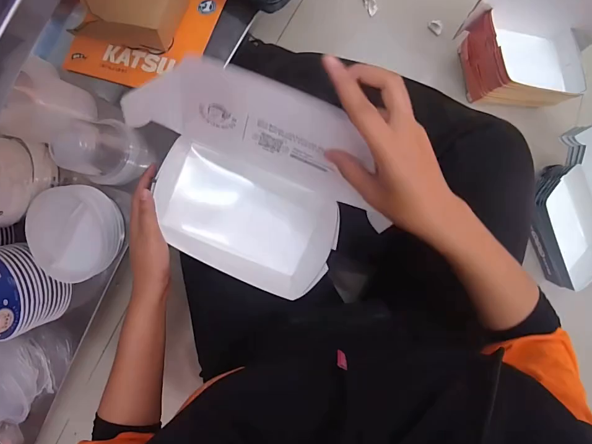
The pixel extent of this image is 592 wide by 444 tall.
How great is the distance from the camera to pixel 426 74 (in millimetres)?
628

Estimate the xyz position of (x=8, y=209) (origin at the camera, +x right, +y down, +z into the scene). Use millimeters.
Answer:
(-362, -17, 388)

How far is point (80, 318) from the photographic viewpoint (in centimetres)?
59.6

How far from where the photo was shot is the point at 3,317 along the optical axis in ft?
1.16

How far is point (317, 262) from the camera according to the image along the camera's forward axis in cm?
43.7

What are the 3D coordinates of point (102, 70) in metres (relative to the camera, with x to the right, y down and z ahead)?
(-0.274, -0.227, 0.479)

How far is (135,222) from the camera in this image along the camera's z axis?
38.5 centimetres

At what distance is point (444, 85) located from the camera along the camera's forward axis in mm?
626

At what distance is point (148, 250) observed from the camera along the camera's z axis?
1.224ft

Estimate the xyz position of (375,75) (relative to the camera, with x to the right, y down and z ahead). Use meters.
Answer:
(0.061, -0.103, 0.258)

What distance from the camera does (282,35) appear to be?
61.7 cm

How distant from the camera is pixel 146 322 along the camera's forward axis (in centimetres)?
36.8
